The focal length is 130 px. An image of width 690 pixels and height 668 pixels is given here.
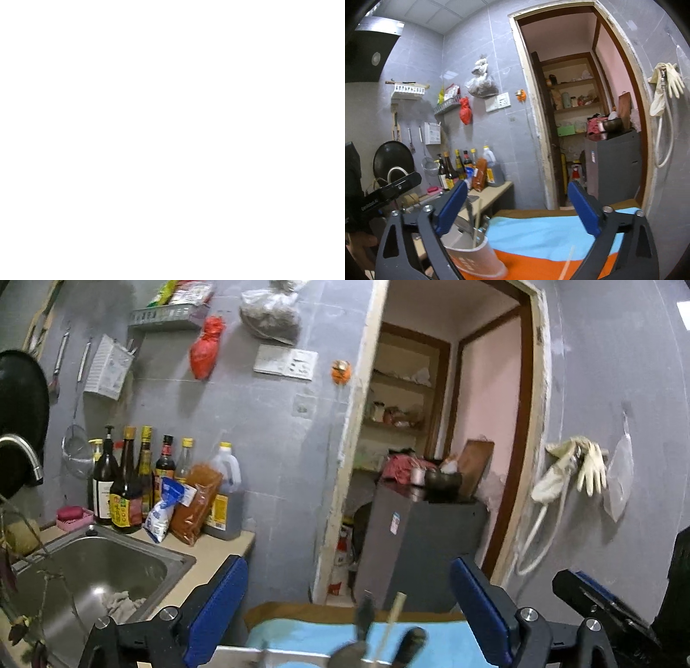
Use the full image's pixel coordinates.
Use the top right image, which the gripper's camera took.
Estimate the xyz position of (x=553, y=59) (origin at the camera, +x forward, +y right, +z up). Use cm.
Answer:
(171.7, 58.3, 131.7)

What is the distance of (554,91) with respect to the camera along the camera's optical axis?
1866 millimetres

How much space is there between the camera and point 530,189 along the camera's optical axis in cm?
79.4

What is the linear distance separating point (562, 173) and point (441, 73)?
1.795 metres

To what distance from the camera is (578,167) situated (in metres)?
1.591

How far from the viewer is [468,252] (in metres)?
0.153

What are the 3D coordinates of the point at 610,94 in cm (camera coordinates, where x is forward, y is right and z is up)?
(138.0, 127.9, 66.9)

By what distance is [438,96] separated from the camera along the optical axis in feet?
3.137

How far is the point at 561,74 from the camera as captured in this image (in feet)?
6.048

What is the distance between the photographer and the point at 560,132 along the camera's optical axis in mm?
1800

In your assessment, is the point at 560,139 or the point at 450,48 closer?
the point at 450,48

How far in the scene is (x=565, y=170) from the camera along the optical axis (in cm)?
166.6

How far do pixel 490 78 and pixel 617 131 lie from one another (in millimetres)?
1177

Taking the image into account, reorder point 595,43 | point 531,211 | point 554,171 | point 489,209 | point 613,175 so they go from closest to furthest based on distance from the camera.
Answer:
point 531,211, point 489,209, point 554,171, point 613,175, point 595,43

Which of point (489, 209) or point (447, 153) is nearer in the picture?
point (489, 209)

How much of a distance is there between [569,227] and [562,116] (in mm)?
1862

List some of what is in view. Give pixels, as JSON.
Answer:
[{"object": "chopstick", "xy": [477, 224]}, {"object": "holder", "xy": [474, 256]}]

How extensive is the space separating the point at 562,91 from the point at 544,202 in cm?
172.7
